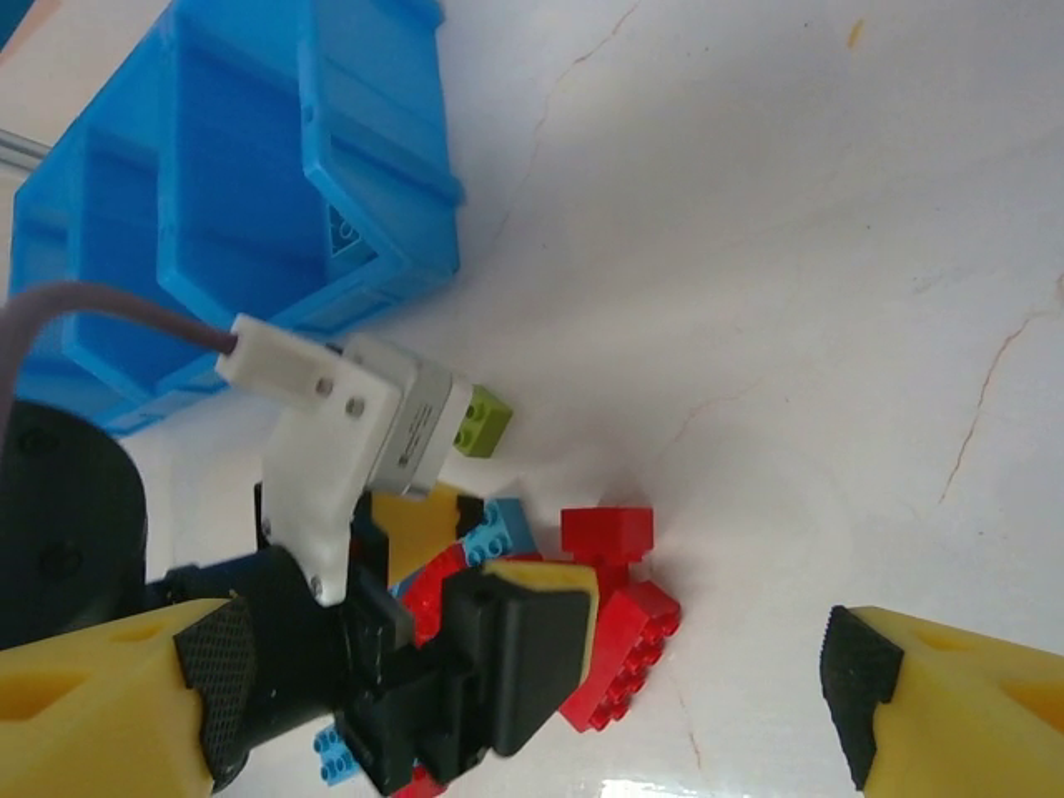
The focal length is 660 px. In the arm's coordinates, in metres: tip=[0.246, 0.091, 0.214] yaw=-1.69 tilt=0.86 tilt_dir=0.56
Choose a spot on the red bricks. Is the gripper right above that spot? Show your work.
Red bricks: pixel (624, 640)
Going straight down, the gripper lands at: (841, 552)
Offset right in the picture ≈ -0.081 m
Offset up in the picture ≈ -0.038 m
Picture right, in the arm's axes = (cos(yaw), sin(yaw)) = (cos(-1.69), sin(-1.69)) = (-0.119, -0.993)
Picture up, in the arm's axes = (-sin(yaw), cos(yaw)) = (0.993, -0.119)
Move = offset right * picture right + offset up * picture up = -0.081 * (-0.119, -0.993) + (-0.038) * (0.993, -0.119) = (-0.028, 0.085) m
Target = tip + move = (0.246, 0.091) + (-0.028, 0.085) = (0.218, 0.176) m
Distance to move = sqrt((-0.028)^2 + 0.085^2) = 0.089 m
Lined up (within 0.02 m)? 0.089 >= 0.02, so no
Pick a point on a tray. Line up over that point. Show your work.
Tray: pixel (248, 201)
Going straight down, the gripper lands at: (841, 552)
Offset right in the picture ≈ -0.343 m
Offset up in the picture ≈ 0.220 m
Picture right, in the arm's axes = (cos(yaw), sin(yaw)) = (cos(-1.69), sin(-1.69)) = (-0.119, -0.993)
Picture up, in the arm's axes = (-sin(yaw), cos(yaw)) = (0.993, -0.119)
Move = offset right * picture right + offset up * picture up = -0.343 * (-0.119, -0.993) + 0.220 * (0.993, -0.119) = (0.259, 0.314) m
Target = tip + move = (0.246, 0.091) + (0.259, 0.314) = (0.505, 0.405) m
Distance to move = sqrt(0.259^2 + 0.314^2) = 0.407 m
Lined up to begin with (within 0.02 m)? 0.407 >= 0.02, so no
